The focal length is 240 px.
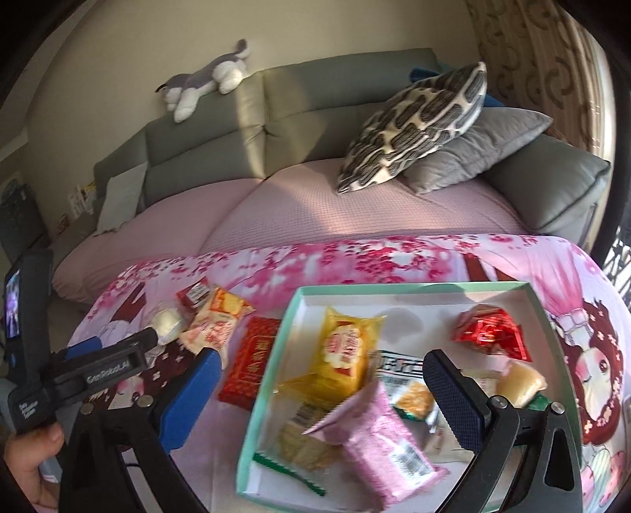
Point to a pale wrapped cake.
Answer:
(520, 381)

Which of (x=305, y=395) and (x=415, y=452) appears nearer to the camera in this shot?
(x=415, y=452)

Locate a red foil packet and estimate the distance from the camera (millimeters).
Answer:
(489,331), 176 millimeters

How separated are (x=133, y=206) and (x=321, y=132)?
40.58 inches

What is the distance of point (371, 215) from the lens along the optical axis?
43.3 centimetres

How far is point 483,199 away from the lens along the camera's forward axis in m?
0.406

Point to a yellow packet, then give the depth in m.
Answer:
[343,351], 0.183 m

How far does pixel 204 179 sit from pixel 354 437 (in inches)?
43.42

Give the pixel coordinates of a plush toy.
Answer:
(205, 80)

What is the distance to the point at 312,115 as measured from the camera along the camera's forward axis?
783 millimetres

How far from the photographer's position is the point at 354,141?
510 mm

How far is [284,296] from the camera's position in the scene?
1.040ft

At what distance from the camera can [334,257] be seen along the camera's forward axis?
0.355 meters

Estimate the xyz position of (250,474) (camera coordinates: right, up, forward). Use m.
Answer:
(-0.058, -0.162, 0.146)

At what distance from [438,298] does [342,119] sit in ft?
2.581

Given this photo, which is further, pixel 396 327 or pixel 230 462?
pixel 396 327

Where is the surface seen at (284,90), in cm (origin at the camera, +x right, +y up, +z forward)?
(-14.9, 79.2, 78.9)

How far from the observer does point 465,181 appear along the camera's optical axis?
45.0 centimetres

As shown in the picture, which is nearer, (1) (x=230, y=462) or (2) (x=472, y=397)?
(2) (x=472, y=397)

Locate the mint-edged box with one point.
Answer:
(536, 311)

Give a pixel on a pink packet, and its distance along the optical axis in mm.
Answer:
[378, 438], 124 mm

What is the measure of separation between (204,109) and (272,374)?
117.7 cm

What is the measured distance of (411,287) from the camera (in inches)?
10.04
